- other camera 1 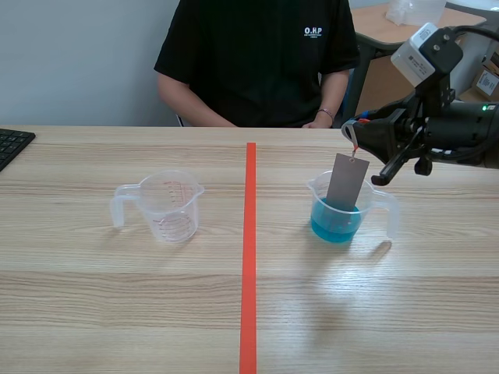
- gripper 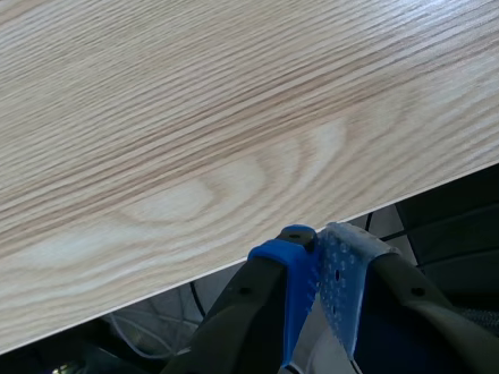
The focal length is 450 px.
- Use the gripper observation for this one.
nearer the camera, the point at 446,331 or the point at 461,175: The point at 446,331.
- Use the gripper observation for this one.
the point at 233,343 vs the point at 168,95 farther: The point at 168,95.
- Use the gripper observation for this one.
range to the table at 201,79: 167 millimetres.
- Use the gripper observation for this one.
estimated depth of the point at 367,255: 101 millimetres.
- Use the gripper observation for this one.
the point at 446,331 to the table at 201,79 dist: 124 millimetres.
